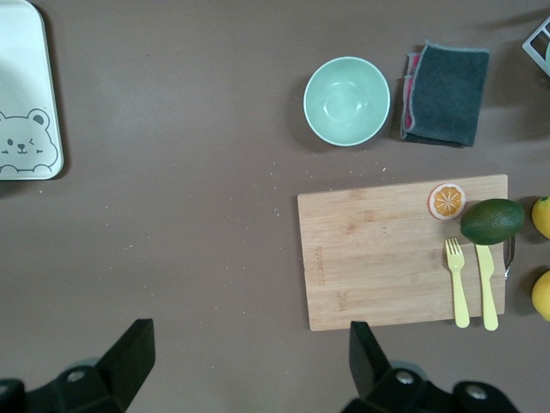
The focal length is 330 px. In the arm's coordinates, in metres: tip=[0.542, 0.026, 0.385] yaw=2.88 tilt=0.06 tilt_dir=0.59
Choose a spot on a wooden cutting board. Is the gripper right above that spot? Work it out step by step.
Wooden cutting board: pixel (373, 241)
Spot straight below the gripper: (277, 205)
Error right in the image ≈ 0.154 m
Error up in the image ≈ -0.057 m
Image right, in the arm's axes = (cos(yaw), sin(yaw)) = (cos(2.88), sin(2.88)) = (-0.966, 0.259)
Image up, in the arm's axes = (-sin(yaw), cos(yaw)) = (-0.259, -0.966)
Move = error right × image right + error up × image up = 0.154 × (-0.966, 0.259) + (-0.057) × (-0.259, -0.966) = (-0.134, 0.095) m
Target = tip + move = (0.542, 0.026) + (-0.134, 0.095) = (0.408, 0.121) m
Length of the move = √((-0.134)² + 0.095²) = 0.164 m
Lined up (within 0.02 m)? 0.164 ≥ 0.02, so no
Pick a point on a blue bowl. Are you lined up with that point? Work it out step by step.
Blue bowl: pixel (346, 96)
Spot straight below the gripper: (277, 205)
Error right in the image ≈ 0.106 m
Error up in the image ≈ 0.168 m
Image right, in the arm's axes = (cos(yaw), sin(yaw)) = (cos(2.88), sin(2.88)) = (-0.966, 0.259)
Image up, in the arm's axes = (-sin(yaw), cos(yaw)) = (-0.259, -0.966)
Move = error right × image right + error up × image up = 0.106 × (-0.966, 0.259) + 0.168 × (-0.259, -0.966) = (-0.146, -0.135) m
Target = tip + move = (0.542, 0.026) + (-0.146, -0.135) = (0.396, -0.109) m
Length of the move = √((-0.146)² + (-0.135)²) = 0.199 m
Lined up (within 0.02 m)? 0.199 ≥ 0.02, so no
